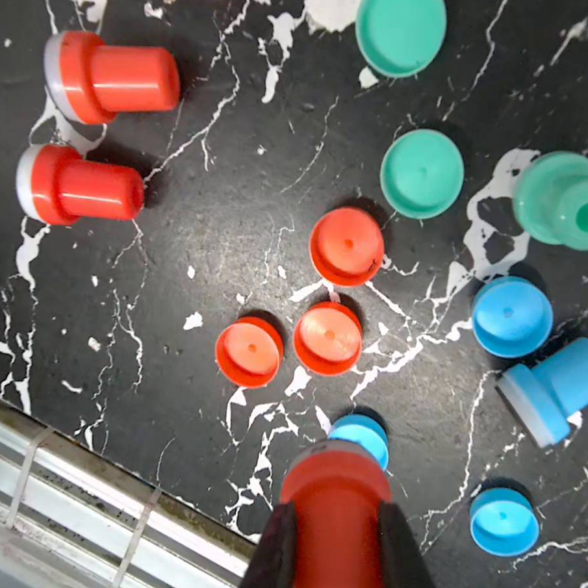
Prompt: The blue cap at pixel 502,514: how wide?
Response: 27 mm

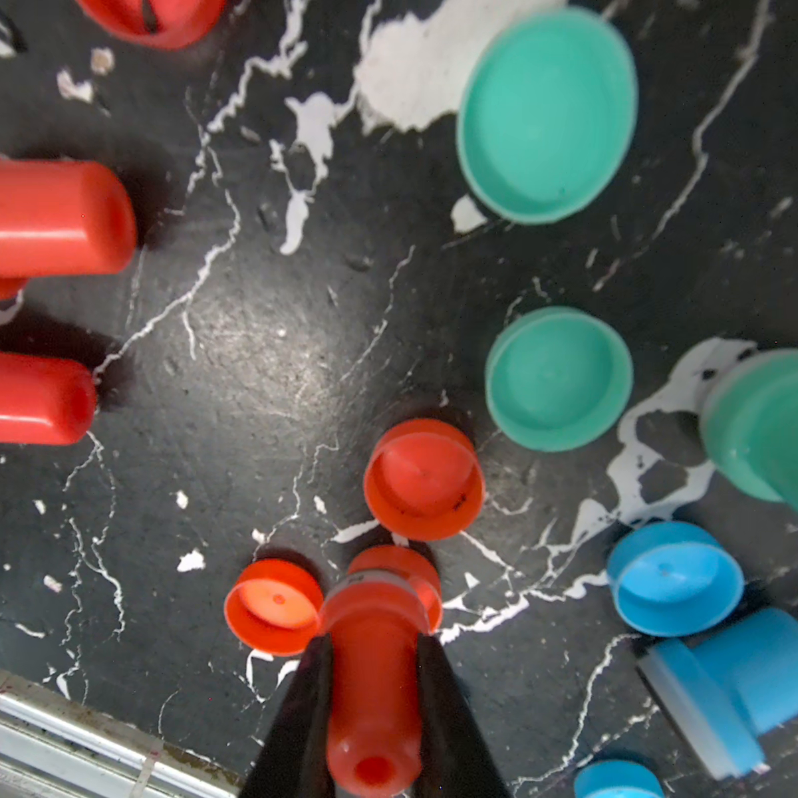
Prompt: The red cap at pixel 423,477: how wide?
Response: 27 mm

